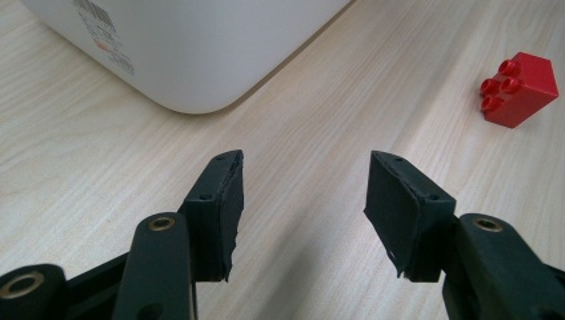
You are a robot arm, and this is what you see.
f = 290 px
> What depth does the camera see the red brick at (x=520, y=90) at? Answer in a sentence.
Looking through the camera, the red brick at (x=520, y=90) is about 0.162 m away.
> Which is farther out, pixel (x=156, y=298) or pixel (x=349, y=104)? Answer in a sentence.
Out of pixel (x=156, y=298) and pixel (x=349, y=104), the one further from the camera is pixel (x=349, y=104).
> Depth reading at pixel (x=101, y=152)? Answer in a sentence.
The camera depth at pixel (x=101, y=152) is 0.148 m.
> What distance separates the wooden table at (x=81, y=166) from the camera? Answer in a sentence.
From the lens, the wooden table at (x=81, y=166) is about 0.143 m away.
